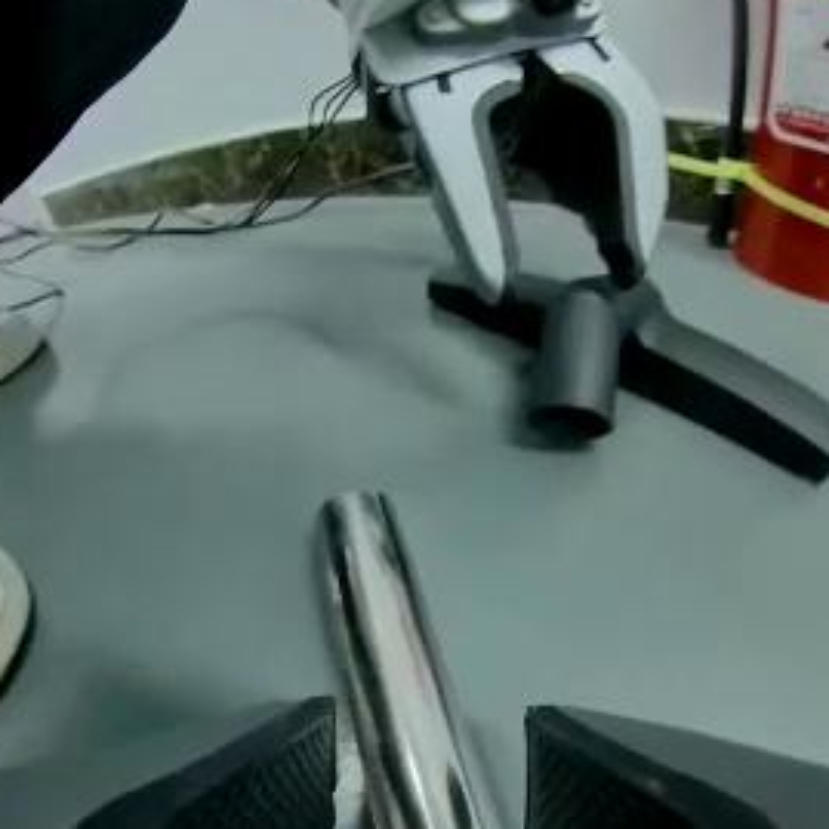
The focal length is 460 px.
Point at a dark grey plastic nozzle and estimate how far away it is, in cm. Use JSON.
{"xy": [577, 371], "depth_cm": 19.4}
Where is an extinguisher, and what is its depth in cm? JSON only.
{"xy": [815, 195], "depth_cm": 25.7}
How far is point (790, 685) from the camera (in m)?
0.134
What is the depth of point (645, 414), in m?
0.232
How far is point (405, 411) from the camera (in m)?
0.251
